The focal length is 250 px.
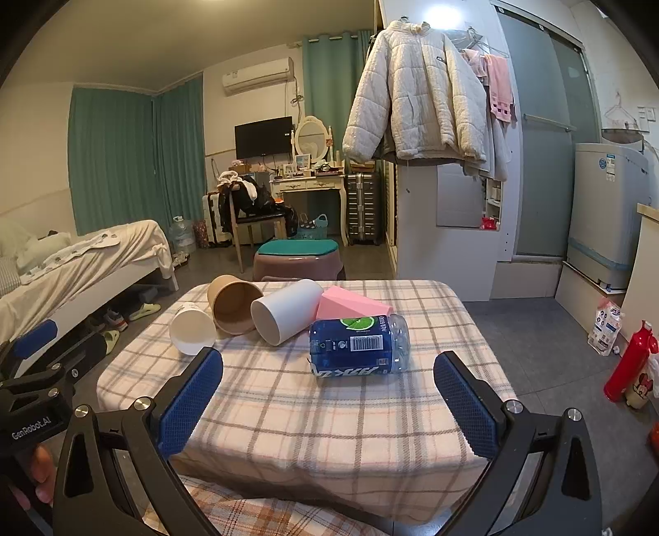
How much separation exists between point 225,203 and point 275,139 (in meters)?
1.216

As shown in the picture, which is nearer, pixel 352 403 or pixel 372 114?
pixel 352 403

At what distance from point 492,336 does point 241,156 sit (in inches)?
118.65

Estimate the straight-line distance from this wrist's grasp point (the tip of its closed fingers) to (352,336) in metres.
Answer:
0.139

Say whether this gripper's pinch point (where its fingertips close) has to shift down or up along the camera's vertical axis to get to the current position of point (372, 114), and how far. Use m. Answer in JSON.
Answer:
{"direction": "up", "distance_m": 0.707}

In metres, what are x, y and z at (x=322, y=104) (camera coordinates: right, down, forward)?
(-0.081, -1.895, 2.330)

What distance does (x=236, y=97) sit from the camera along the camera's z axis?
2.414m

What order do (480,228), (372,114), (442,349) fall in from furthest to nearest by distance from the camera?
(480,228) > (372,114) > (442,349)

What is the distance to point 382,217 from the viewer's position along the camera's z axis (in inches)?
95.24

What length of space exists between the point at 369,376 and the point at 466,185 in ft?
4.447

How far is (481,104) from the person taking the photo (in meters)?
0.784

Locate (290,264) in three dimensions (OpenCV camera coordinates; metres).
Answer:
(-0.132, -0.042, 0.861)

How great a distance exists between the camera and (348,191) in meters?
2.320

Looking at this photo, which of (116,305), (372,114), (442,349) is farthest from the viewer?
(116,305)

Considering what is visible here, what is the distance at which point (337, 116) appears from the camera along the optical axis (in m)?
2.362

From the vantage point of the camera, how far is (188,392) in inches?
2.90

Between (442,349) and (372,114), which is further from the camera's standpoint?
(372,114)

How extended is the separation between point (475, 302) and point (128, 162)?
161.80 inches

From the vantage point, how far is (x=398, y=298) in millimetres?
453

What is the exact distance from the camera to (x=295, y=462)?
0.183m

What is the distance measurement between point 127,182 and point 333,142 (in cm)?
275.7

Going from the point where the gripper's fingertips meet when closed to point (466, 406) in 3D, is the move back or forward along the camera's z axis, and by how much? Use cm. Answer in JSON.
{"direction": "back", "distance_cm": 5.6}

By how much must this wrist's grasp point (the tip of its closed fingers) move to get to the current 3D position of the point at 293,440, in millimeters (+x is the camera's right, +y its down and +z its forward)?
(-36, 120, 77)

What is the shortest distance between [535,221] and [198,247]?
11.043 feet

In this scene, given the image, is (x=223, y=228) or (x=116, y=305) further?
(x=223, y=228)

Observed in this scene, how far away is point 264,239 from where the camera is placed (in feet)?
9.099

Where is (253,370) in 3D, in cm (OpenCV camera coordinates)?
(-9.8, 12.1, 30.2)
